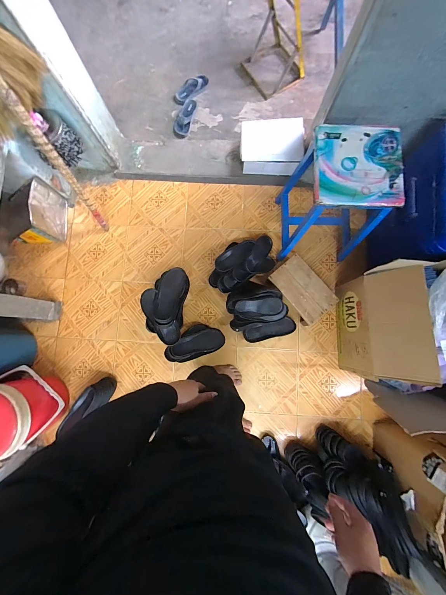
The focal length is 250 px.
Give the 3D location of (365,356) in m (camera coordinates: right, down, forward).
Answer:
(0.565, 0.233, 0.971)

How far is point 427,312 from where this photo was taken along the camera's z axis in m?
0.770

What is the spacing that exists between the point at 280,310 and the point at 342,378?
1.506 feet

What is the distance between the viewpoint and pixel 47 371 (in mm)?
1171

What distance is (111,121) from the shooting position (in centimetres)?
120.9

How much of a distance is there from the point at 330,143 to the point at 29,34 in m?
0.971

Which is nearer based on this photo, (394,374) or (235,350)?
(394,374)

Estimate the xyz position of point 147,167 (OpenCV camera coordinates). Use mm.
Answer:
(-407, -702, 1322)

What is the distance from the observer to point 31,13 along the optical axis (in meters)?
0.739

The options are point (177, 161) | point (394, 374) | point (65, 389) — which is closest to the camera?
point (394, 374)

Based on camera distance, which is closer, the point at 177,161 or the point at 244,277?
the point at 244,277

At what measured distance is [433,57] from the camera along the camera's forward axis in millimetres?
660

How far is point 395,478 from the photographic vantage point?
3.223ft

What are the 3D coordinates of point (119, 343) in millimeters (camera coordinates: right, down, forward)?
(-512, 226, 1213)

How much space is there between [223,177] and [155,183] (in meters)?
0.365

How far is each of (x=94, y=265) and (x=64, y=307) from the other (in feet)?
0.827

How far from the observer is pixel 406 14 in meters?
0.578

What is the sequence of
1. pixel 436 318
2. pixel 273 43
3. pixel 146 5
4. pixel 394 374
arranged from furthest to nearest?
pixel 146 5, pixel 273 43, pixel 394 374, pixel 436 318

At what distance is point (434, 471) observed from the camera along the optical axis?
83.4cm

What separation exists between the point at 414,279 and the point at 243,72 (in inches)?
63.33

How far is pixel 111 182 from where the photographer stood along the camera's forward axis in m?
1.321

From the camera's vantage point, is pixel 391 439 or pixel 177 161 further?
pixel 177 161

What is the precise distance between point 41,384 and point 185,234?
3.027 ft
